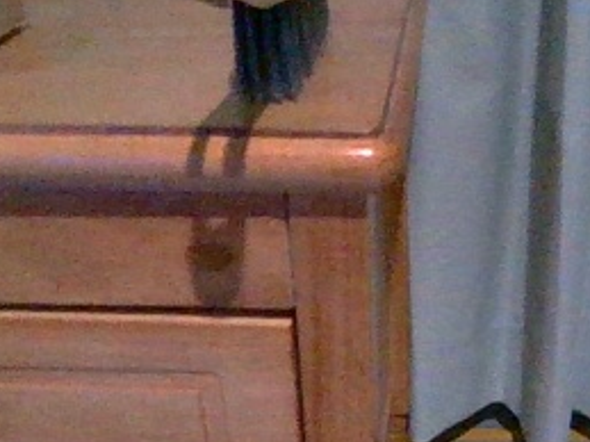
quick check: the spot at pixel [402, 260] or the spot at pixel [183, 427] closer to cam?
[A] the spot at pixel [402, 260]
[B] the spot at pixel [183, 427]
B
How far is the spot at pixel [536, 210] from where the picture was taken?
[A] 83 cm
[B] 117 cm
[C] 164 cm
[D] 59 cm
A
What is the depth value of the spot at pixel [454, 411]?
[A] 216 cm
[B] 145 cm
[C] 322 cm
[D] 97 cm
D
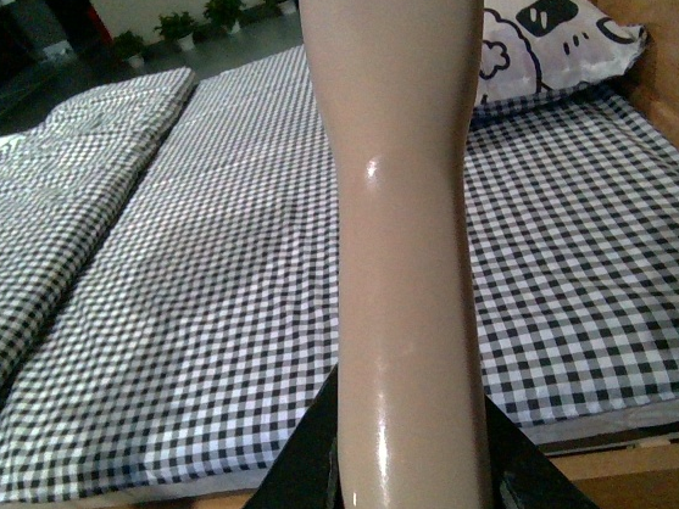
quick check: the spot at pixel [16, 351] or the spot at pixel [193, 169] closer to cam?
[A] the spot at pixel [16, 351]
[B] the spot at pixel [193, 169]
A
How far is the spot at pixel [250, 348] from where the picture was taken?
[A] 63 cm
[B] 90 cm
A
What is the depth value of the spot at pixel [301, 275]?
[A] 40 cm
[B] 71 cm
B
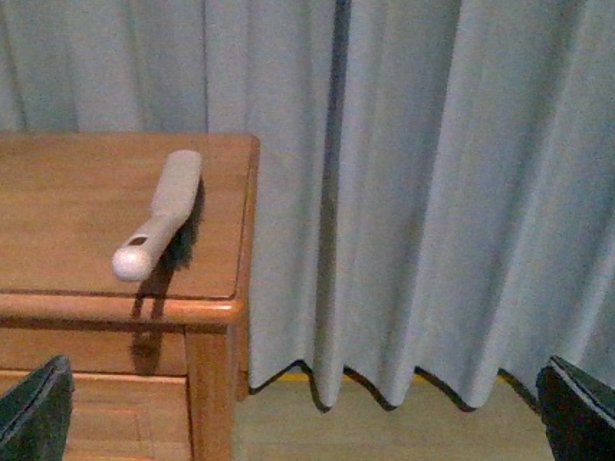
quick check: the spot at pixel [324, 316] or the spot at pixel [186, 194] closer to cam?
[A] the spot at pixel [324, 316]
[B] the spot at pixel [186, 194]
B
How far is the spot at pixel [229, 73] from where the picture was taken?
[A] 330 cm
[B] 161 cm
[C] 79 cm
C
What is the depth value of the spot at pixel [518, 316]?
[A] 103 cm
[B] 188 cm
A
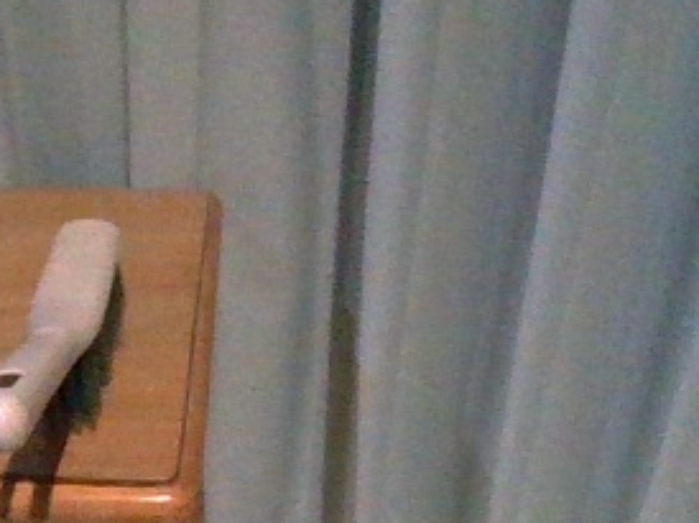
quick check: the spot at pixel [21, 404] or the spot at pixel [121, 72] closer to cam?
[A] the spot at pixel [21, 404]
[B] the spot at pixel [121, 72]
A
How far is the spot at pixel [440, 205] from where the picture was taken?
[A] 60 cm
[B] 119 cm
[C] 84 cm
C
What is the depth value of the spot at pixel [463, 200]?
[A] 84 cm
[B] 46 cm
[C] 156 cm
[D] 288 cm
A
